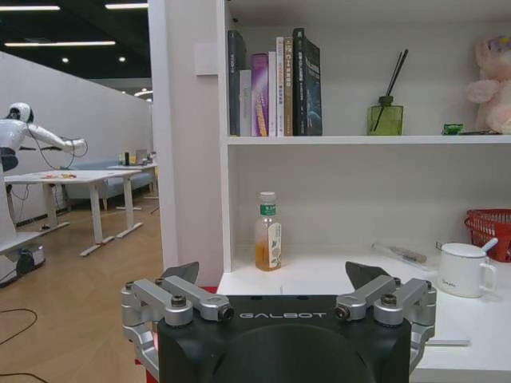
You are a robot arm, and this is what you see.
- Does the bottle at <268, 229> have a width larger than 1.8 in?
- Yes.
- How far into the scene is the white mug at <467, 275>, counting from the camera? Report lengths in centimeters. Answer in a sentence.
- The white mug at <467, 275> appears at a camera distance of 66.1 cm.
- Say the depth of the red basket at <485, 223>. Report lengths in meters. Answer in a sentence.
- Along the camera's viewing axis, the red basket at <485, 223> is 0.874 m out.
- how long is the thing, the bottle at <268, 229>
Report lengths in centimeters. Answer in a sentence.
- The length of the bottle at <268, 229> is about 20.6 cm.
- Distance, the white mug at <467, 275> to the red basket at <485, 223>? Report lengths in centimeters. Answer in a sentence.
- The straight-line distance between the white mug at <467, 275> and the red basket at <485, 223> is 30.1 cm.
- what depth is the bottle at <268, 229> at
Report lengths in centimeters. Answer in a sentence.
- The bottle at <268, 229> appears at a camera distance of 79.5 cm.
